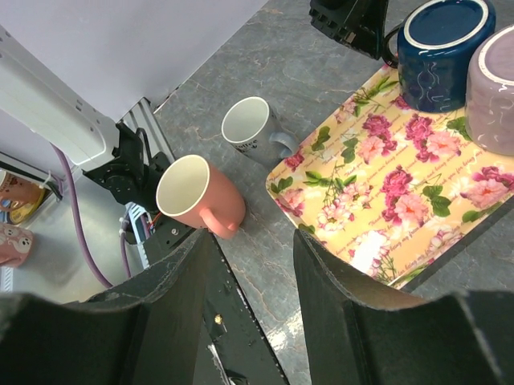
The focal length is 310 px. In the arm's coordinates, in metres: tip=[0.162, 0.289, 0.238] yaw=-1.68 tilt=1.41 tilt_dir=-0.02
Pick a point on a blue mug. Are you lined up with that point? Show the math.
Blue mug: pixel (439, 36)
Going straight down, the gripper lands at: (359, 307)
Error right in the picture ≈ 0.136 m
Error up in the picture ≈ 0.218 m
Picture right, in the arm's axes = (cos(yaw), sin(yaw)) = (cos(-1.68), sin(-1.68)) = (-0.109, -0.994)
Picture up, in the arm's axes = (-sin(yaw), cos(yaw)) = (0.994, -0.109)
Move = error right × picture right + error up × picture up = 0.136 × (-0.109, -0.994) + 0.218 × (0.994, -0.109) = (0.202, -0.159) m
Target = tip + move = (0.162, 0.289) + (0.202, -0.159) = (0.364, 0.130) m
Length of the move = √(0.202² + (-0.159)²) = 0.257 m
Lined up (within 0.02 m)? 0.257 ≥ 0.02, so no
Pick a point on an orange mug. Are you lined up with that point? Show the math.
Orange mug: pixel (193, 192)
Going straight down, the gripper lands at: (359, 307)
Error right in the picture ≈ -0.178 m
Error up in the picture ≈ 0.156 m
Picture right, in the arm's axes = (cos(yaw), sin(yaw)) = (cos(-1.68), sin(-1.68)) = (-0.109, -0.994)
Picture up, in the arm's axes = (-sin(yaw), cos(yaw)) = (0.994, -0.109)
Move = error right × picture right + error up × picture up = -0.178 × (-0.109, -0.994) + 0.156 × (0.994, -0.109) = (0.174, 0.160) m
Target = tip + move = (0.162, 0.289) + (0.174, 0.160) = (0.336, 0.449) m
Length of the move = √(0.174² + 0.160²) = 0.236 m
Lined up (within 0.02 m)? 0.236 ≥ 0.02, so no
